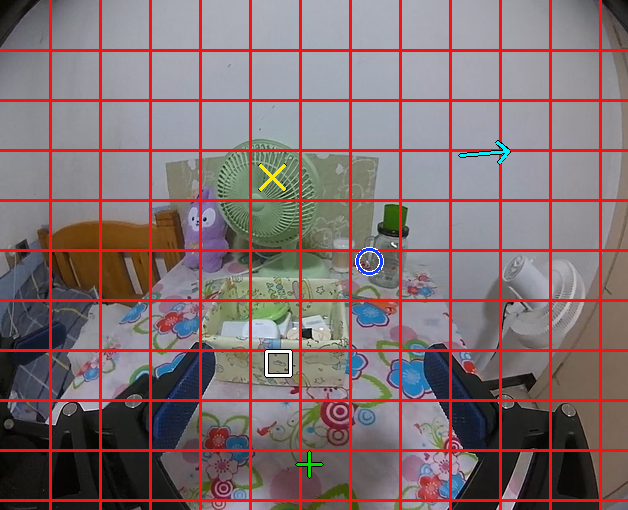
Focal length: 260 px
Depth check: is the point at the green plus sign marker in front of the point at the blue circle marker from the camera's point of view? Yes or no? yes
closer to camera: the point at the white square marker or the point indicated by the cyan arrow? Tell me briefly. The point at the white square marker is the nearer one.
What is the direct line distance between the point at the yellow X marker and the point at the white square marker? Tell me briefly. I'd say 30 cm.
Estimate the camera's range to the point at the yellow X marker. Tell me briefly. 43 cm or so.
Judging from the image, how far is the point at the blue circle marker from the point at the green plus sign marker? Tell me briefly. About 55 cm.
